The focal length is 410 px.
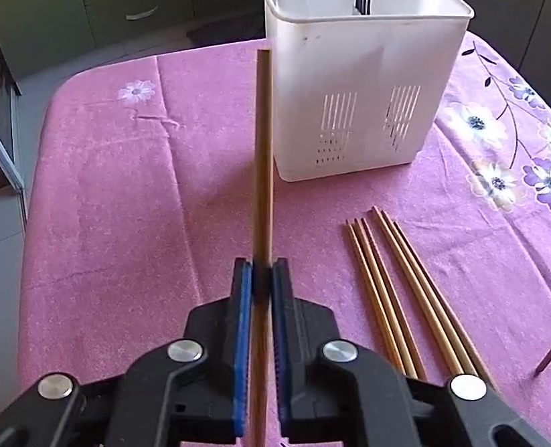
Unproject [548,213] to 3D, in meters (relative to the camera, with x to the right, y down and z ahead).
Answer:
(0.263, -0.001, 0.334)

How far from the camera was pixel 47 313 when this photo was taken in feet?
0.899

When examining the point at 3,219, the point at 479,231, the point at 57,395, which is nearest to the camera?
the point at 57,395

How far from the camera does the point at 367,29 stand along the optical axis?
229 millimetres

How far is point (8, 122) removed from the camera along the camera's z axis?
1.285 metres

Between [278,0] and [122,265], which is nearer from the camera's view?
[278,0]

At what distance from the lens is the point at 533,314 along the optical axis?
0.917ft

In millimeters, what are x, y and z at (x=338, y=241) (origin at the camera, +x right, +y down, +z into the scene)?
(49, 14, 320)

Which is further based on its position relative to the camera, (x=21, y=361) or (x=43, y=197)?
(x=43, y=197)

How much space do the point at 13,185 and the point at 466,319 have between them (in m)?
1.384

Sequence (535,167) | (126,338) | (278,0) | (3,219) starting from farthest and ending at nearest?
(3,219) → (535,167) → (126,338) → (278,0)

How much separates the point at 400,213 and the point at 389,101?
9.6 centimetres

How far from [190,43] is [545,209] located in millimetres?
1722

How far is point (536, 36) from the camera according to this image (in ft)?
2.497

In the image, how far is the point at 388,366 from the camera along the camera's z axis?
79 mm

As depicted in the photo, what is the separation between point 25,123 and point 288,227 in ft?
5.069

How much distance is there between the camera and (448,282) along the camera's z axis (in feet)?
0.979

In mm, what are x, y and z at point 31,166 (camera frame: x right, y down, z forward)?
(-880, -183, 1294)

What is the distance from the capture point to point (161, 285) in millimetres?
294

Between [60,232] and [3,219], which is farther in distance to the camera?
[3,219]

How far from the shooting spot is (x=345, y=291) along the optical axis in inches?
11.63

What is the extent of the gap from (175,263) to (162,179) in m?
0.087

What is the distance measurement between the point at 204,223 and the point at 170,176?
61 millimetres
